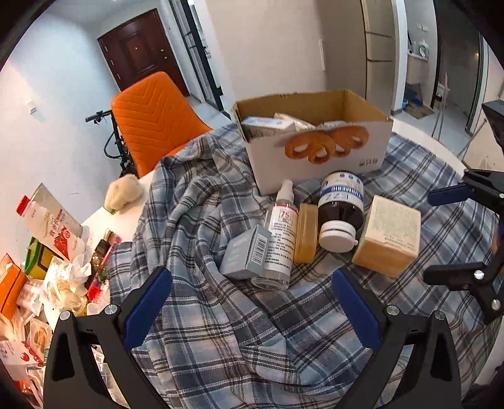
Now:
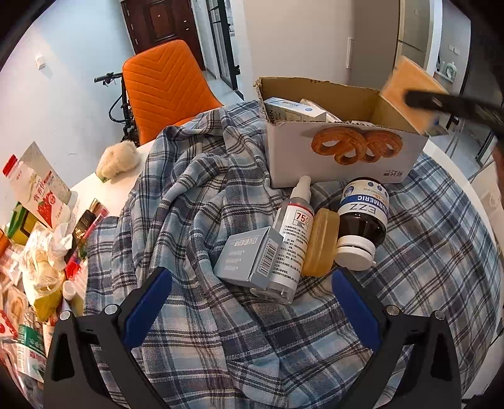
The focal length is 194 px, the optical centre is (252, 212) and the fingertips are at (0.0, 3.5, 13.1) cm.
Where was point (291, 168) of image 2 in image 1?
[273, 175]
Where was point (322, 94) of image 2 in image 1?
[292, 105]
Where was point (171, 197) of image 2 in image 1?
[176, 216]
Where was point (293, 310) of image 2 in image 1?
[290, 293]
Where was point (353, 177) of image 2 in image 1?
[329, 173]
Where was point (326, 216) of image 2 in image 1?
[305, 209]
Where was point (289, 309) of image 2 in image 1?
[287, 293]
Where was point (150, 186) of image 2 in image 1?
[157, 211]
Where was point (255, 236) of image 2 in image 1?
[247, 235]
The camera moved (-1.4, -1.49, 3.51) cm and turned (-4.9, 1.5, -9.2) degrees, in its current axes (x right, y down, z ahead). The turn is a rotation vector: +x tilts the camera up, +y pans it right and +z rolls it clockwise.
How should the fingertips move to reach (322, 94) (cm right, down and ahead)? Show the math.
In image 1: (292, 105)
Lens distortion: too large to triangulate
Estimated depth ≈ 24.0 cm
Right of the camera ≈ 10.7 cm
Down from the camera ≈ -18.0 cm
From the fingertips = (right, down, depth) − fingertips = (10.7, -18.0, 24.0) − (0.0, 3.5, 13.1) = (10.7, -21.5, 10.9) cm
Is that point where the fingertips would close? no
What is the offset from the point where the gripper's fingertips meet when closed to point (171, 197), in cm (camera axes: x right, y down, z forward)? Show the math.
In image 1: (176, 216)
Lens distortion: small
With the camera's turn undone = (176, 216) rotated by (4.9, -1.5, 9.2) degrees = (171, 187)
Disparity in y = 187 − 197 = -10 px
Pixels from centre = 187 − 212 = -25 px
Depth = (focal length × move down − pixels from centre × move ahead) ÷ disparity = (194 × (-1.49) − (-25) × 3.51) ÷ (-10) = (-289.06 − (-87.75)) ÷ (-10) = -201.31 ÷ (-10) = 20.1 cm
Right of the camera ≈ -8.9 cm
Down from the camera ≈ -1.7 cm
From the fingertips = (right, down, depth) − fingertips = (-8.9, -1.7, 20.1) − (0.0, 3.5, 13.1) = (-8.9, -5.2, 7.0) cm
Is that point where the fingertips would close? no
